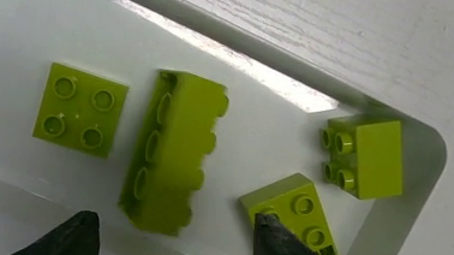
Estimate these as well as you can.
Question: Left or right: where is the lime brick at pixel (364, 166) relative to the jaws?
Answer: right

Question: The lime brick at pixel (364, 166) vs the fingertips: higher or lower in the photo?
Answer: higher

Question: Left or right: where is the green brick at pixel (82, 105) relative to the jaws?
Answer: left

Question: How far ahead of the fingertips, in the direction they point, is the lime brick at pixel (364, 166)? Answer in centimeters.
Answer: 4.4 centimeters

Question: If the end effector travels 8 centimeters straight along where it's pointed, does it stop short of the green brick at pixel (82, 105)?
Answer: no

